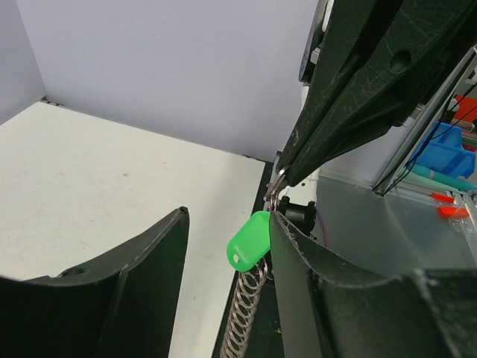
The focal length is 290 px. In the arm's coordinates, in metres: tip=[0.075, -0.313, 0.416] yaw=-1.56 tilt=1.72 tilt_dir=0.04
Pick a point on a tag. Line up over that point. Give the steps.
Tag: pixel (250, 239)
Going straight down, the gripper lands: below the picture
Gap right in the picture ≈ 0.018 m
Gap up in the picture ≈ 0.013 m
Picture right, in the arm's axes = (cos(yaw), sin(yaw)) = (cos(-1.56), sin(-1.56)) = (0.011, -1.000)
Picture up, in the arm's axes = (-sin(yaw), cos(yaw)) = (1.000, 0.011)
Move = gap right × picture right + gap up × picture up = 0.018 × (0.011, -1.000) + 0.013 × (1.000, 0.011) = (0.013, -0.018) m
New position = tip + move = (0.075, -0.313) + (0.013, -0.018) = (0.088, -0.331) m
Distance to move = √(0.013² + (-0.018)²) = 0.022 m
Already lined up (within 0.02 m)? 0.022 ≥ 0.02, so no
